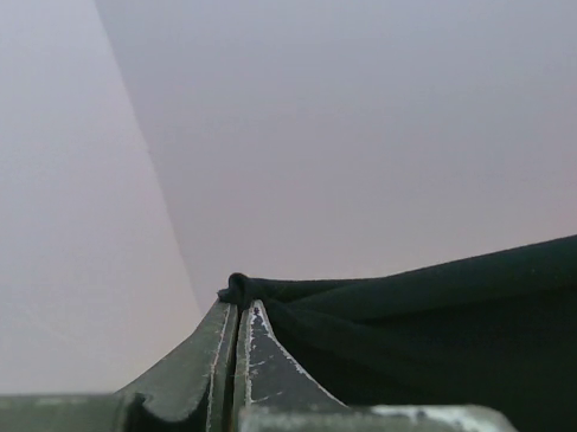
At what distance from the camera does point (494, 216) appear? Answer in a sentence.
In this image, the depth of point (494, 216) is roughly 25.4 in.
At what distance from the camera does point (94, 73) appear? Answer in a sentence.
In this image, the depth of point (94, 73) is roughly 18.3 in.
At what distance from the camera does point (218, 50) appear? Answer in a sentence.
In this image, the depth of point (218, 50) is roughly 20.3 in.
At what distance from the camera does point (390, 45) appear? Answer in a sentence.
In this image, the depth of point (390, 45) is roughly 20.4 in.
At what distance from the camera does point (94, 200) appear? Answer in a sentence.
In this image, the depth of point (94, 200) is roughly 16.7 in.
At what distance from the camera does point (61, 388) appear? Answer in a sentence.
In this image, the depth of point (61, 388) is roughly 13.1 in.
